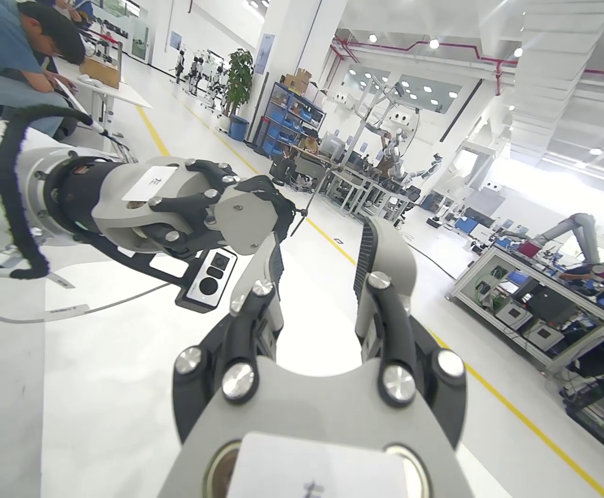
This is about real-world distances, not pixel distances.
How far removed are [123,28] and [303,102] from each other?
15.038ft

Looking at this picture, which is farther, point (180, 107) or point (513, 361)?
point (180, 107)

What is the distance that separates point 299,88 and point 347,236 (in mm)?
3544

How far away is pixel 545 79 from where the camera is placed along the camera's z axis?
3.411 metres

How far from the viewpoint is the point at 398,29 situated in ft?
17.059

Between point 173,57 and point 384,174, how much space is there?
635.7cm

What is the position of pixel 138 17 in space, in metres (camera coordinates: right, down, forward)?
(-4.323, -5.129, 4.972)

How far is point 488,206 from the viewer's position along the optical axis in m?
5.743

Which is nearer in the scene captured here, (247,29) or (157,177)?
(157,177)

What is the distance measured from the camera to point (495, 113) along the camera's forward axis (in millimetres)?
5273

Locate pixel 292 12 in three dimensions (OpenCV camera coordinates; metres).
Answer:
(-0.527, -4.268, 4.065)

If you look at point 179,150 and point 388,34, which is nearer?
point 179,150

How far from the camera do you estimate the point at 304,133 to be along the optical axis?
15.615 ft

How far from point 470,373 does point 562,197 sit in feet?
18.101

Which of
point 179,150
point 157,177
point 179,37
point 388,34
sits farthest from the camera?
point 388,34

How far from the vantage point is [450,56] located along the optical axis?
4.981 meters

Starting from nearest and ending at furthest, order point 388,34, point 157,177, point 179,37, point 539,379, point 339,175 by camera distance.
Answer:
point 157,177, point 539,379, point 339,175, point 179,37, point 388,34

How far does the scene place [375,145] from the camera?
5152 millimetres

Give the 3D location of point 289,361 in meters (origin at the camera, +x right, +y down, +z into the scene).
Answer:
(-0.070, 0.292, 0.475)

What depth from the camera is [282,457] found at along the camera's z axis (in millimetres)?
45

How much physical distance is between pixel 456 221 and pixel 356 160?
3.967 meters

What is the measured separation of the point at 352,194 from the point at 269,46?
3.491 meters

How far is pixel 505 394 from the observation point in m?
1.814
